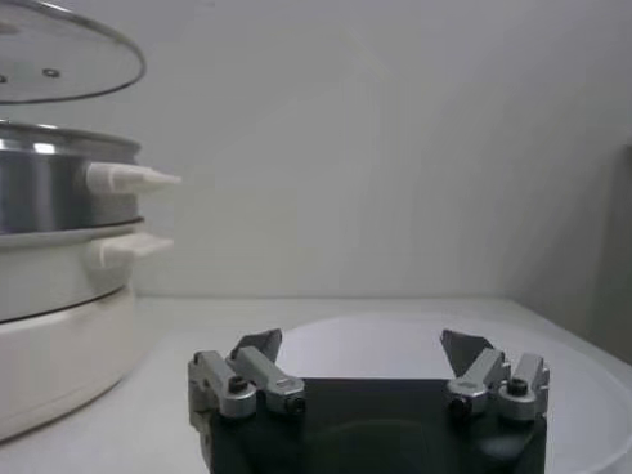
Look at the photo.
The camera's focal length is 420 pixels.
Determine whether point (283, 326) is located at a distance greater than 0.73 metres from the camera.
no
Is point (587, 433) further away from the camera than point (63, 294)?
no
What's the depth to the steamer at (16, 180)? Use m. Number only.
0.296
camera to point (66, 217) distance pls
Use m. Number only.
0.327
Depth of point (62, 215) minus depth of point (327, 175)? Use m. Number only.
-0.370
